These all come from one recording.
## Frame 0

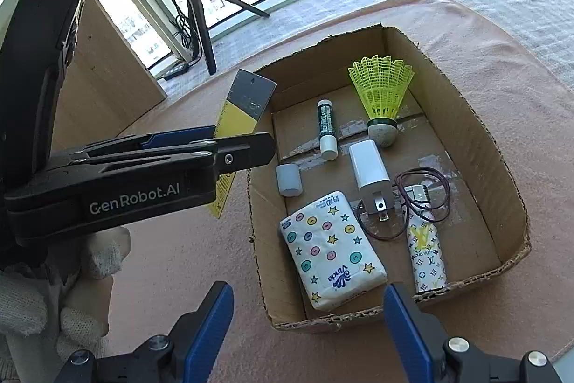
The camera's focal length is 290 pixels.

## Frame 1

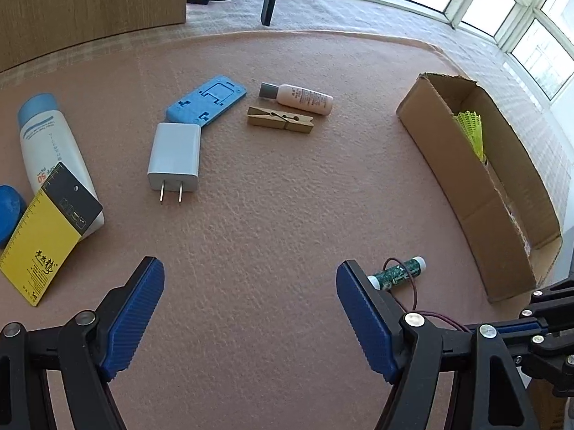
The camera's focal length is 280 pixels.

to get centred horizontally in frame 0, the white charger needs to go left.
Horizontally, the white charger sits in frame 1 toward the left.
